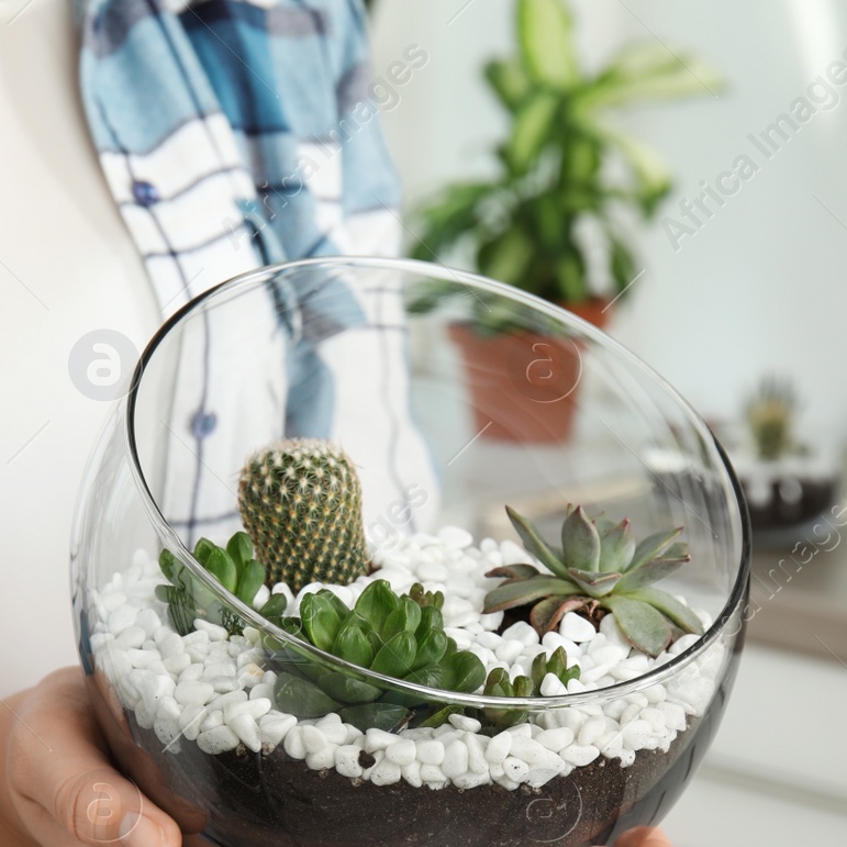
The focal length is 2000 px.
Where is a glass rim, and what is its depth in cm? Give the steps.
Location: (368, 671)
Endpoints: (136, 366), (743, 614)
Span in pixels = √((743 − 136)² + (614 − 366)²) = 656 px
True span ≈ 18.7 cm
Depth = focal length × true span ÷ span in pixels = 2000 × 18.7 ÷ 656 = 57.0 cm
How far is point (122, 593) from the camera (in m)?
0.585
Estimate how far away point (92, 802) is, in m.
0.586
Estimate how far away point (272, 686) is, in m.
0.541
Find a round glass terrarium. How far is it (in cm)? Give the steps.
Location: (415, 633)
Endpoints: (152, 348), (653, 823)
Span in pixels = √((653 − 152)² + (823 − 348)²) = 690 px
True span ≈ 20.2 cm
Depth = focal length × true span ÷ span in pixels = 2000 × 20.2 ÷ 690 = 58.6 cm
